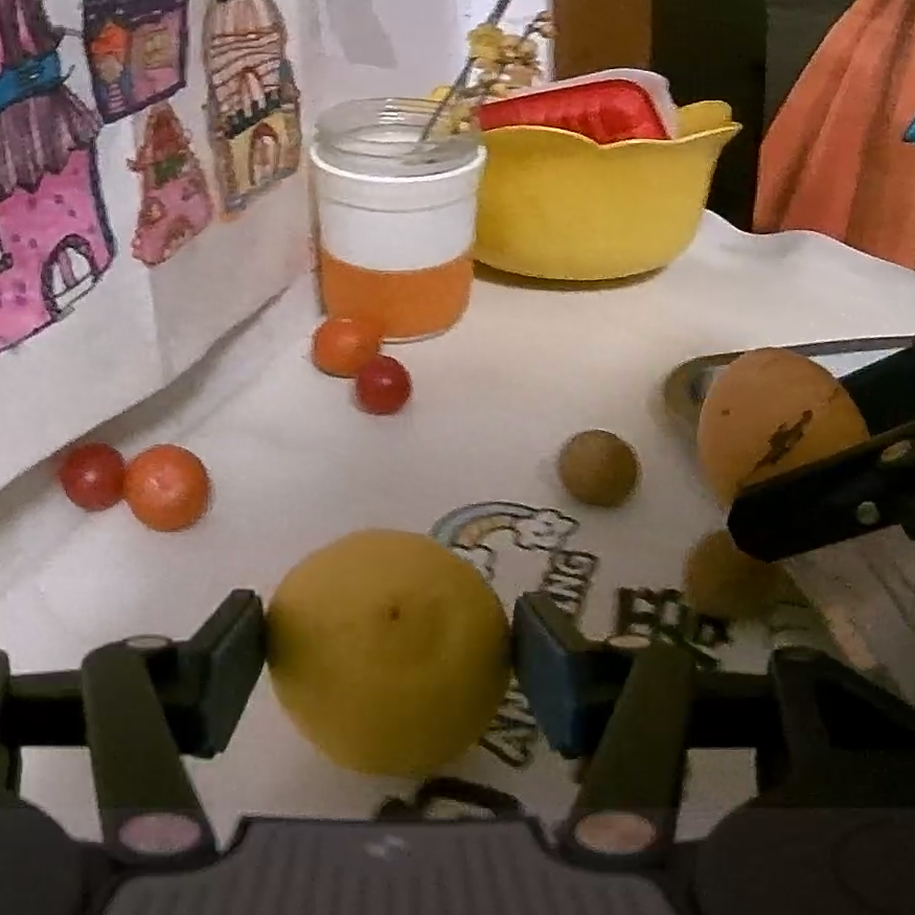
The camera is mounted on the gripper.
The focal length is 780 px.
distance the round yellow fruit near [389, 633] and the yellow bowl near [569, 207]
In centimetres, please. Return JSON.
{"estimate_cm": 31.3}
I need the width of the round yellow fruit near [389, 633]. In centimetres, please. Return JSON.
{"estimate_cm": 4.8}
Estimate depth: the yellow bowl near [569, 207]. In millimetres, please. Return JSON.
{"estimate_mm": 395}
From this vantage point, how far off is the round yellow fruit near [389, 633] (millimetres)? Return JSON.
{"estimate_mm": 141}
